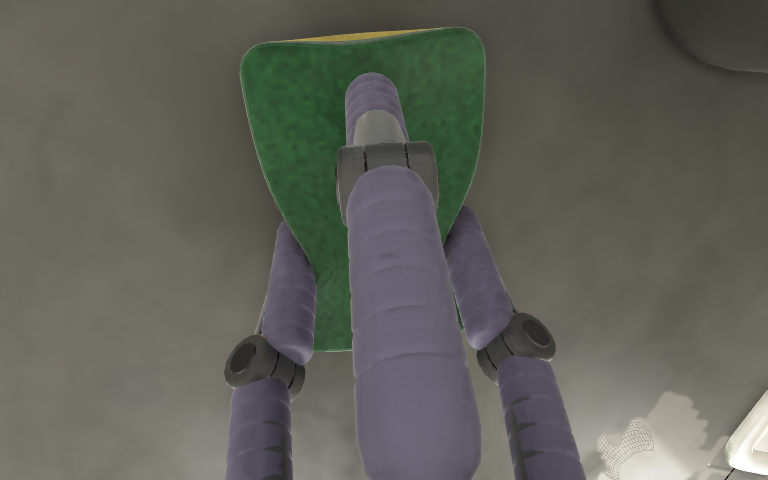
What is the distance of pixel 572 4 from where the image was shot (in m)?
0.16

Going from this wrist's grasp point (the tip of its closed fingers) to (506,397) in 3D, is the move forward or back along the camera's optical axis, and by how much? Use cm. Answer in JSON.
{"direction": "back", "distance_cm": 2.6}

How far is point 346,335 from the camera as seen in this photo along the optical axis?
143mm

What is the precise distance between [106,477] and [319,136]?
8.34 inches

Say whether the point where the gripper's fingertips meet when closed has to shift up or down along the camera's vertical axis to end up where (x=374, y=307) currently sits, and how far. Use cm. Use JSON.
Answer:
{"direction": "down", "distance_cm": 1.6}

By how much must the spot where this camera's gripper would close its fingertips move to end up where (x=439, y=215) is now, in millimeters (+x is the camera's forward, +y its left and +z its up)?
(0, -18, -1)

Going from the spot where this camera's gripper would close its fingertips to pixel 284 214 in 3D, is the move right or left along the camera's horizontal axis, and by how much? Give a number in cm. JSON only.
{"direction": "left", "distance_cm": 2.6}

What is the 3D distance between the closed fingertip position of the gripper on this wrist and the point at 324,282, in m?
0.03

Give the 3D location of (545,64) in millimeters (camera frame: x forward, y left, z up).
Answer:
(170, -61, 66)

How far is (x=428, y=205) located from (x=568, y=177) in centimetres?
14.2

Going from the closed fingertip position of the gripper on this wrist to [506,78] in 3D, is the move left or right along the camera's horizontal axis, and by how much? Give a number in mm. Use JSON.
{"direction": "right", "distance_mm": 48}

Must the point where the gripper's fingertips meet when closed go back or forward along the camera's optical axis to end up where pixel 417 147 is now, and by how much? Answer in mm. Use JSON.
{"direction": "back", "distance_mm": 57}

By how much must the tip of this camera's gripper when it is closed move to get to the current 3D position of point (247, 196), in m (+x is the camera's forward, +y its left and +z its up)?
(0.045, 0.052, 0.009)

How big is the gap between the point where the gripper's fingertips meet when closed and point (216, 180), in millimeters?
76

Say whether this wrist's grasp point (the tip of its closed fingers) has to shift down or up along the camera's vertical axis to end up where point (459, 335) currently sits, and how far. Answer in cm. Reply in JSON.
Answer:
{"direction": "down", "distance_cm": 2.0}

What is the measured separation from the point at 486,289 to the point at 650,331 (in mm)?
154

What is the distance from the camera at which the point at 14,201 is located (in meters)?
0.17

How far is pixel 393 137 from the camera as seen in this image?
8.3cm

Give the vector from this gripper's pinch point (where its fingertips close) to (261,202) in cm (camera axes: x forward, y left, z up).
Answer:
(4.7, 4.7, 0.7)

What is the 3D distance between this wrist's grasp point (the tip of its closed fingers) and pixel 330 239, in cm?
1.6
